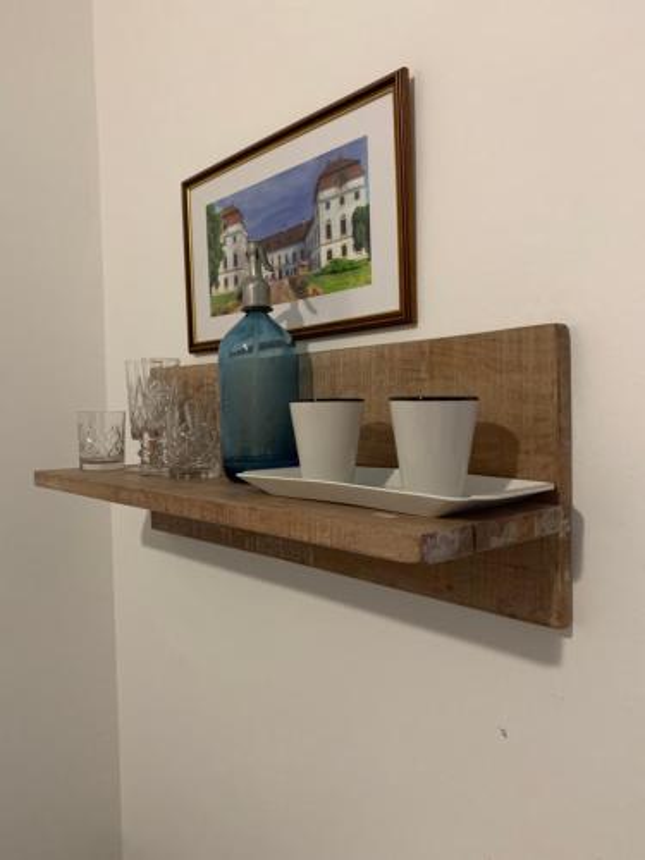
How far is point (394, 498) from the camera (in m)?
0.550
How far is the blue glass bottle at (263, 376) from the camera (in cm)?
71.7
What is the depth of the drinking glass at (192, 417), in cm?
82.1
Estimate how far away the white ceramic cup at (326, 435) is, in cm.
59.0
